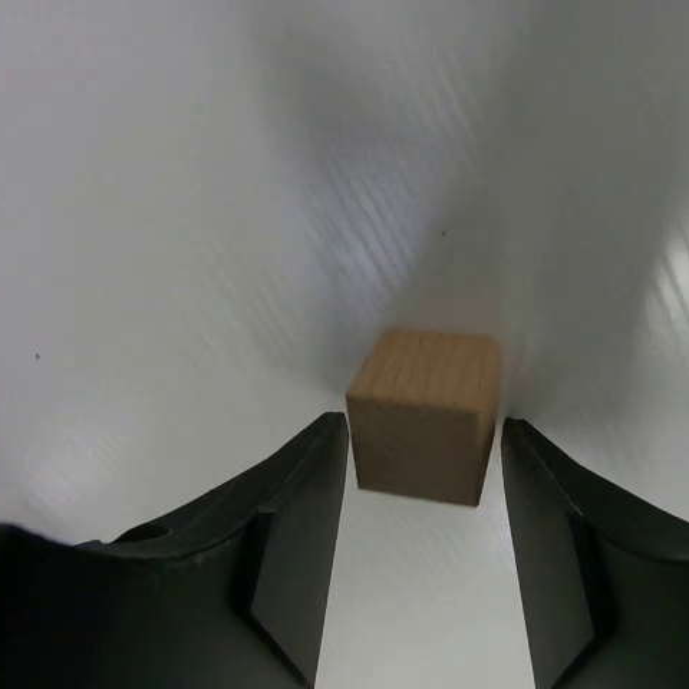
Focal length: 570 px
**how far r the fingers from the wood block
Measure in centimeters.**
2.8 centimetres

